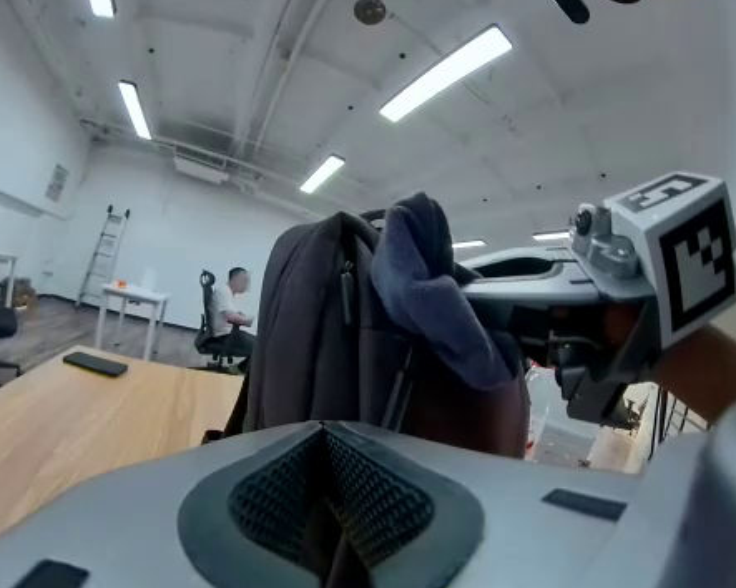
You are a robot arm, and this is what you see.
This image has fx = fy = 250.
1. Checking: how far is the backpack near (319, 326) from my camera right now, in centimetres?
around 14.8 centimetres
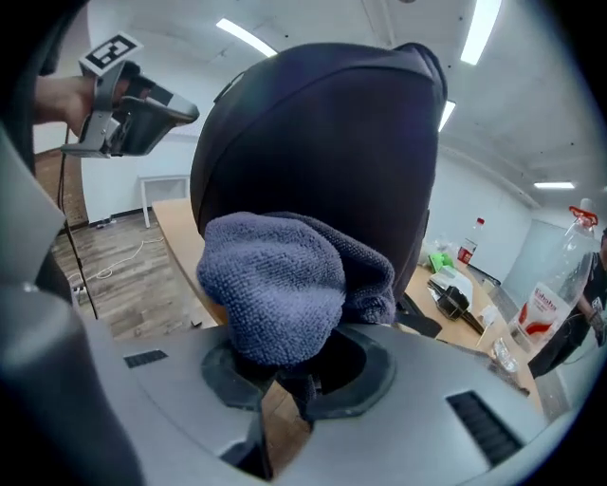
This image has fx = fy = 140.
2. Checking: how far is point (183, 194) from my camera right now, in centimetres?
around 250.4 centimetres
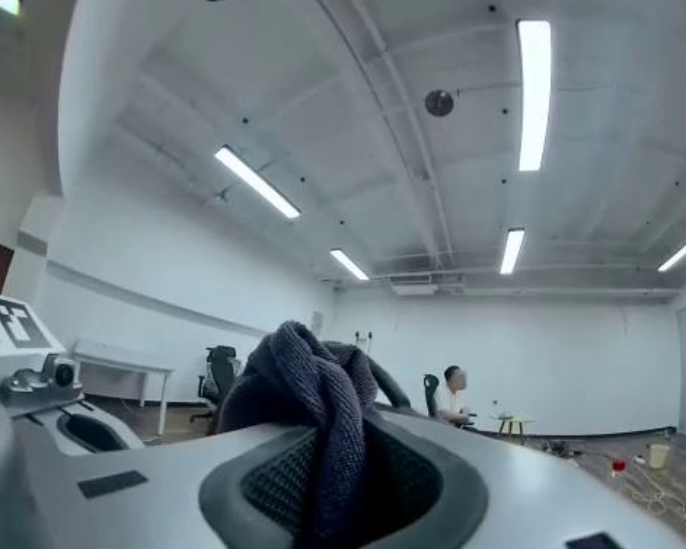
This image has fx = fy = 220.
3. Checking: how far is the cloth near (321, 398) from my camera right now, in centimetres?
around 8.4 centimetres
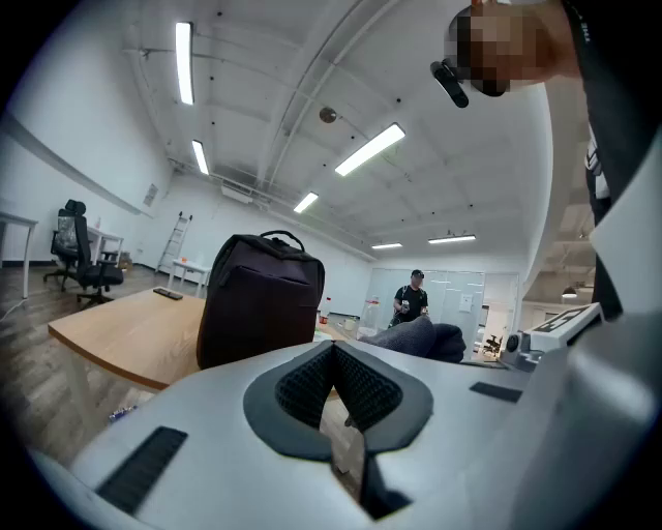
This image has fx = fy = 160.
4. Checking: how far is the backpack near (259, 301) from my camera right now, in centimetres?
around 33.9 centimetres
